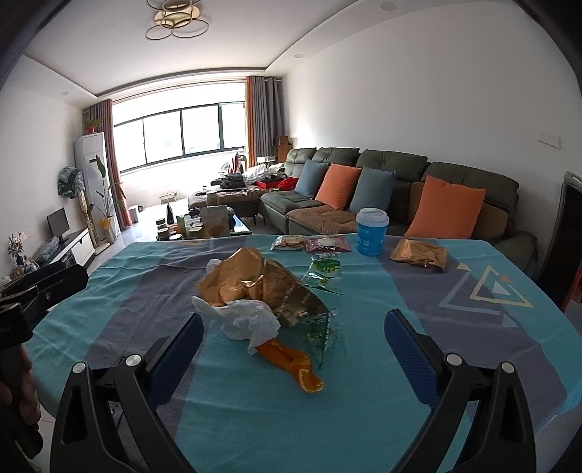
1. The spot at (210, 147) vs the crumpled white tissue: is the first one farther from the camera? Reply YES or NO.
YES
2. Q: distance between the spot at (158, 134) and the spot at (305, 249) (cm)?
around 536.8 centimeters
